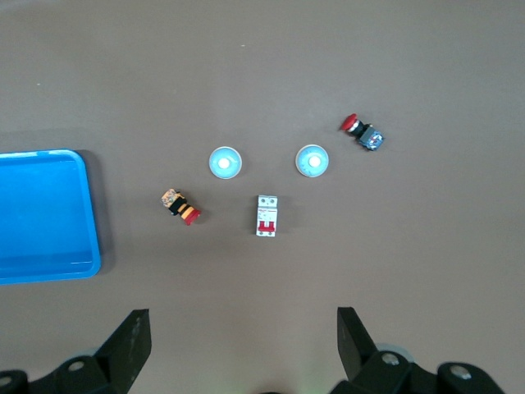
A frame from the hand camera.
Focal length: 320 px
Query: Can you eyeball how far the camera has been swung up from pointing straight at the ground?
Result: 9 deg.
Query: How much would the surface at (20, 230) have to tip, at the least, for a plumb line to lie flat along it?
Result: 89 deg.
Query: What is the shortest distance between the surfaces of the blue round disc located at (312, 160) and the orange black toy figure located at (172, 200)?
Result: 21 cm.
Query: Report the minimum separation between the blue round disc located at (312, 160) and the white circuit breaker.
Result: 7 cm.
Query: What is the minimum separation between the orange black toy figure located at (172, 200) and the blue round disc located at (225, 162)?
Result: 8 cm.
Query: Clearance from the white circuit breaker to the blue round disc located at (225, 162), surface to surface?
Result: 6 cm.
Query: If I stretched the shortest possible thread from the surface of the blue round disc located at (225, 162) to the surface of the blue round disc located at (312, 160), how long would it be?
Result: 10 cm.
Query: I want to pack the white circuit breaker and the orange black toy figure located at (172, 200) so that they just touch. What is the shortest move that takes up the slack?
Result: 12 cm.
